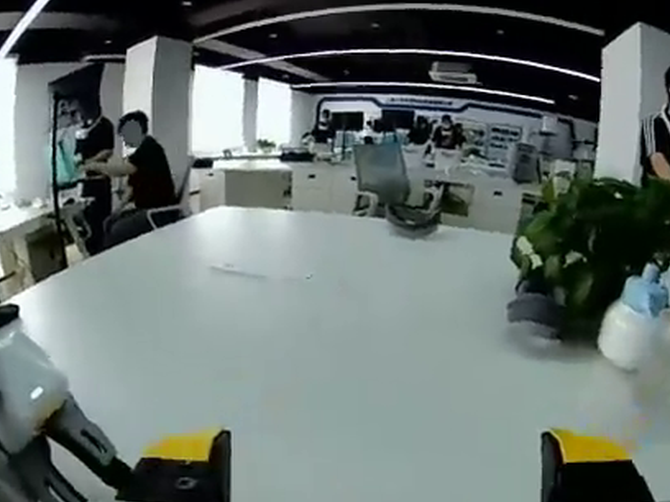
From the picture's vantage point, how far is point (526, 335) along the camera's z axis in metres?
0.49

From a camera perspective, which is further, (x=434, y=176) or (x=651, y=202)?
(x=434, y=176)

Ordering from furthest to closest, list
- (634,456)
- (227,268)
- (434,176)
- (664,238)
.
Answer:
1. (434,176)
2. (227,268)
3. (664,238)
4. (634,456)

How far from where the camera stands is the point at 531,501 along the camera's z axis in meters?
0.22

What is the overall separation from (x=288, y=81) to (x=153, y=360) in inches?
260.47

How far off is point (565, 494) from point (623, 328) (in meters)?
0.46

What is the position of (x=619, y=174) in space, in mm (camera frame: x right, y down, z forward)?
(1434, -440, 1308)

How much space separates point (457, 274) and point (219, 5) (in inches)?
185.74

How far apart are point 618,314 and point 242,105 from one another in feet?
20.96

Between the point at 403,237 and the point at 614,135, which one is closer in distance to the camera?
the point at 403,237

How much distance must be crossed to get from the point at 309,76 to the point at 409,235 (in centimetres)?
595.5

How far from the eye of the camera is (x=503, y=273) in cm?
75.7

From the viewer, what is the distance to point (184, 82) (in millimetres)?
4522

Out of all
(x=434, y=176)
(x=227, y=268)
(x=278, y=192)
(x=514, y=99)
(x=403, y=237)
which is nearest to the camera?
(x=227, y=268)

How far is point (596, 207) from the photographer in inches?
17.02

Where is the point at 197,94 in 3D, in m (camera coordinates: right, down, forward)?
(-2.280, -2.535, 4.901)

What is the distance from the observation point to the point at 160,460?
8.0 centimetres

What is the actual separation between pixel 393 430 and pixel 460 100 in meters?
5.86

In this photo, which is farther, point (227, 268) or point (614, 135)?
point (614, 135)

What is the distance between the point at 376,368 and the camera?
43.7 cm

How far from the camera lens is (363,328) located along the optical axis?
0.54 meters

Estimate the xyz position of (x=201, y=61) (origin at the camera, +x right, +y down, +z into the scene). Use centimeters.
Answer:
(-237.0, -321.9, 495.4)

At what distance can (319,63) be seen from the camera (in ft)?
18.79
